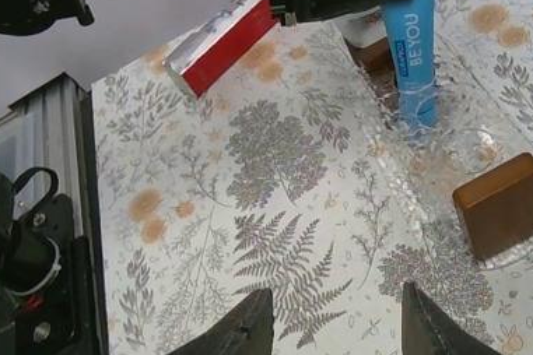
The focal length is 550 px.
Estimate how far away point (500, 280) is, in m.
0.412
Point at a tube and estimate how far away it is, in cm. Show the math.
Position in the image: (407, 20)
Opposite edges: (389, 40), (432, 41)
Size in the image = sqrt((432 - 389)**2 + (41 - 40)**2) = 43 px
Physical size ~ 3.2 cm
Distance from the camera = focal length * physical size / size in the image = 550 * 3.2 / 43 = 40.9 cm
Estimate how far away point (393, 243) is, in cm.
45.8
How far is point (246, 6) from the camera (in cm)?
63.2
